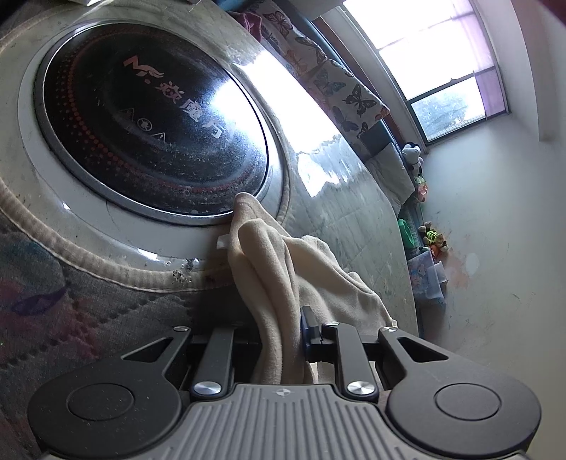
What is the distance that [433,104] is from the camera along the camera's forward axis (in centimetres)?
230.0

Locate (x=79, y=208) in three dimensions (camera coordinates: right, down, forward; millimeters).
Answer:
(-100, -20, 99)

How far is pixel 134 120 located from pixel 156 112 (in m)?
0.024

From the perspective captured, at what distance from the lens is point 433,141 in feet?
8.767

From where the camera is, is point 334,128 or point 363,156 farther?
point 363,156

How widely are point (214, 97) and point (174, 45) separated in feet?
0.270

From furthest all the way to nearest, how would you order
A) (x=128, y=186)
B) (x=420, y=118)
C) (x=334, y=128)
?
(x=420, y=118)
(x=334, y=128)
(x=128, y=186)

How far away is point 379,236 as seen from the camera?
1.601ft

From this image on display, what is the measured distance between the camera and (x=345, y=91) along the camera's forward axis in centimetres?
151.9

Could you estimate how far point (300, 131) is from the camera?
0.348 metres

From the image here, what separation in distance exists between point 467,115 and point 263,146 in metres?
3.353

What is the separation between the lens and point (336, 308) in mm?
197

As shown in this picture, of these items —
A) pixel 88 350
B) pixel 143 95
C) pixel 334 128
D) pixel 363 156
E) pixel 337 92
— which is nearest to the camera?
pixel 88 350

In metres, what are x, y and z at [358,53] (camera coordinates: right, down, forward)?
(0.692, -1.832, 1.877)

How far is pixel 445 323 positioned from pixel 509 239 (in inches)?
37.74

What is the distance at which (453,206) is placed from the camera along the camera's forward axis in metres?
2.210

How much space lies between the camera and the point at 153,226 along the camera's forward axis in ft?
0.438

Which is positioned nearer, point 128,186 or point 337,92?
point 128,186

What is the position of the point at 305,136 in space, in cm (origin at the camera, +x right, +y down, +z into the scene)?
(2.9, -16.4, 35.4)

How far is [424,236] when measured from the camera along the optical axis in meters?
2.157

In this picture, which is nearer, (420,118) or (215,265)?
(215,265)

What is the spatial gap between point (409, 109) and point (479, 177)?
1.053 metres

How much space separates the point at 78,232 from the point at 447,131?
3519 mm
